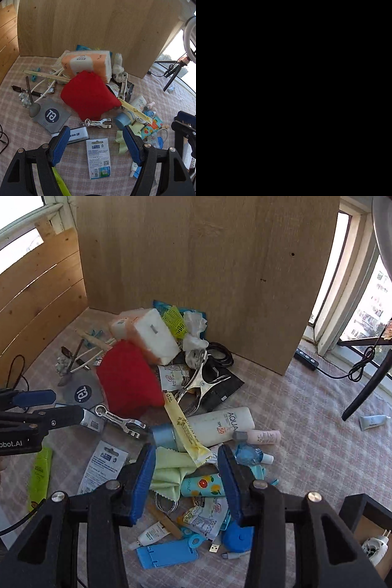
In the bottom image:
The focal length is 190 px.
Between the white sunscreen tube seen at (219, 425) and the spot at (321, 293), which is at greater depth? Reply in plain English.

The spot at (321, 293) is the farther one.

Quick one: depth of the yellow-green cloth seen at (170, 468)? Reply in plain English.

Somewhere near 21.8 centimetres.

How far into the scene is the fruit-printed tube seen at (203, 485), counting from the camera? Reply in plain English.

About 21.4 centimetres.

How long would a straight line from the spot at (88, 337) to the red pouch seen at (127, 381) be? Reply in plain English.

About 18.6 centimetres, straight-line.

So how far away from us is the red pouch seen at (127, 381) in this picture? Reply in plain English.

Roughly 25.7 centimetres from the viewpoint.

Distance of the spot at (88, 337) from camera < 70 centimetres? True or false?

True.

